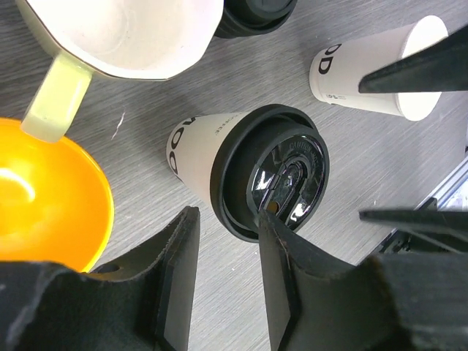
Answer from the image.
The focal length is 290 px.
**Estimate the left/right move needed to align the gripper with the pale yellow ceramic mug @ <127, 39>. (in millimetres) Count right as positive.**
-72

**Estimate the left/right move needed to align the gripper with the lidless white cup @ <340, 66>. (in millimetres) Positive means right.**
112

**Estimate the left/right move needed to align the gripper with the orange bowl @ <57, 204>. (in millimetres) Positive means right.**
-115

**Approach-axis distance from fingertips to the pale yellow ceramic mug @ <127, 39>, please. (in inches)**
5

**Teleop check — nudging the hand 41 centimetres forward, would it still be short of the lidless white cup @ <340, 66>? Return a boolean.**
False

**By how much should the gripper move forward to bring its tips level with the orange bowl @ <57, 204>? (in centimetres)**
3

